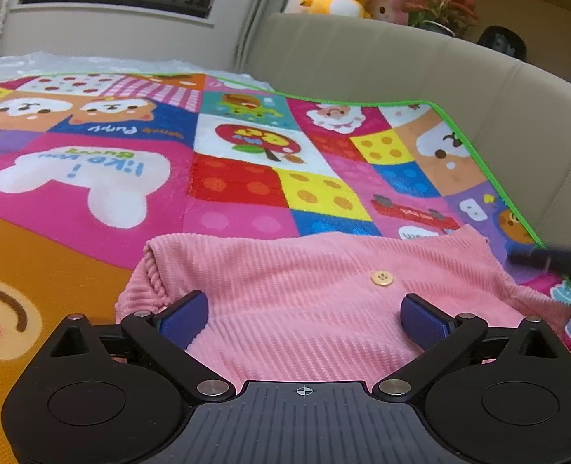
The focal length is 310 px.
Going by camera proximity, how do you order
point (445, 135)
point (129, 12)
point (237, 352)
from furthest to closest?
point (129, 12) > point (445, 135) > point (237, 352)

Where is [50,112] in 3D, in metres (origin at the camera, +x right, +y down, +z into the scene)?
(-0.331, -0.162, 0.313)

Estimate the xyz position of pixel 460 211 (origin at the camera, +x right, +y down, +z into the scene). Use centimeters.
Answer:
(27.1, -3.1, 42.5)

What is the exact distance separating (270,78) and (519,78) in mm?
864

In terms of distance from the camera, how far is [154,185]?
230 millimetres

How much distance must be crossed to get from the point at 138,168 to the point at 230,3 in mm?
1989

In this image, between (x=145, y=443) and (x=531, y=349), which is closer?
(x=145, y=443)

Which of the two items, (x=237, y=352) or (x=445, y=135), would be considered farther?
(x=445, y=135)

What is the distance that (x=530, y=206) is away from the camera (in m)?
0.380

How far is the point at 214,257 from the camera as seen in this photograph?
0.470 feet

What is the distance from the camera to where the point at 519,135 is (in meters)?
0.393

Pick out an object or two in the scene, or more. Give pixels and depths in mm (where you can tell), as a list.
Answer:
- pink garment [303, 281]
- patterned play mat [96, 182]: 195 mm
- pale button [382, 279]

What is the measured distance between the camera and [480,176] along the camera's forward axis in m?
0.445

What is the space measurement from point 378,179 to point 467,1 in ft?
2.194

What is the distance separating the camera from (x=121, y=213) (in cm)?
18.6

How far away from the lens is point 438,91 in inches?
20.63

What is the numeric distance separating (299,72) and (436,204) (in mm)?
692

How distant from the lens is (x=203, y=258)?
0.140m
